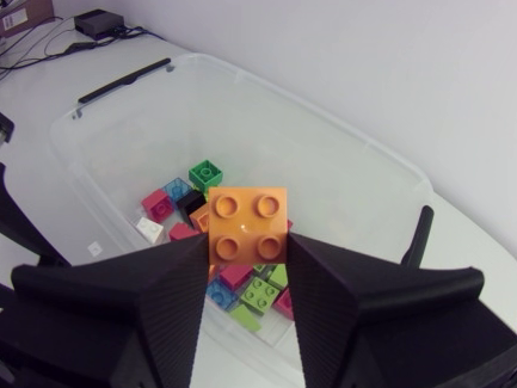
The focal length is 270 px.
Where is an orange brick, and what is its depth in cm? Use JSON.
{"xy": [247, 222], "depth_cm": 10.3}
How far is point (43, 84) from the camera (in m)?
0.526
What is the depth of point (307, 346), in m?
0.068
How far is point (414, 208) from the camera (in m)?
0.183
